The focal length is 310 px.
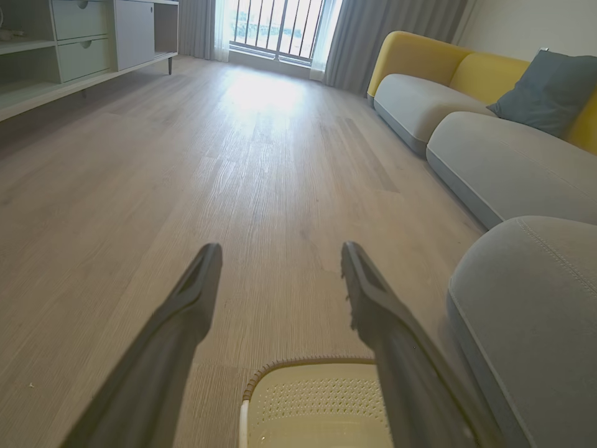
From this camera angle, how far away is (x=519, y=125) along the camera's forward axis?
1.434 metres

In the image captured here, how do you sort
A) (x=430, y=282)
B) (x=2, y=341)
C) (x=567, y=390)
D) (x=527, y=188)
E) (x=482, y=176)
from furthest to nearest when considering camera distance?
(x=482, y=176) > (x=527, y=188) > (x=430, y=282) > (x=2, y=341) > (x=567, y=390)

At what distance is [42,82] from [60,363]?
3.530ft

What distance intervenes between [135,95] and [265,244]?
1.421m

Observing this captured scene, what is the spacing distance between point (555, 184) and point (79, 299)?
133.3 cm

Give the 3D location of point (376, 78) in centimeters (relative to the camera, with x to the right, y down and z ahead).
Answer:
(68.0, -127.2, 264.3)

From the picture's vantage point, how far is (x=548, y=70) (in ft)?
4.991

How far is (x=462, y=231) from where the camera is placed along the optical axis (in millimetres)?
1212

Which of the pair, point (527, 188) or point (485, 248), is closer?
point (485, 248)

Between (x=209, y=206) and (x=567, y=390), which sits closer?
(x=567, y=390)

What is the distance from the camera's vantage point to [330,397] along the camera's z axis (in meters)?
0.505

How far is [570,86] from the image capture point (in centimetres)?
142.5

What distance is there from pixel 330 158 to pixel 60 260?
3.873 ft

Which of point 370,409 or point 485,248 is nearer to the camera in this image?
point 370,409

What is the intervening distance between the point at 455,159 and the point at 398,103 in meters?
0.855

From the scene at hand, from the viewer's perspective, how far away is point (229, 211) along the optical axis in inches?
38.66

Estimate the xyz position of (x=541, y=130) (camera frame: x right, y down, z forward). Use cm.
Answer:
(119.7, -46.1, 148.3)

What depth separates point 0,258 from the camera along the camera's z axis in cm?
65.1

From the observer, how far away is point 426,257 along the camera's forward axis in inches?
40.04

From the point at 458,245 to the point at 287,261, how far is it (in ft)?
2.190

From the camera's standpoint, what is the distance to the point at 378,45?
10.106ft

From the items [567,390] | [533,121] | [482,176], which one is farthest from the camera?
[533,121]

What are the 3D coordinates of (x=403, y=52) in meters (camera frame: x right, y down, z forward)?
(0.855, -1.394, 2.441)
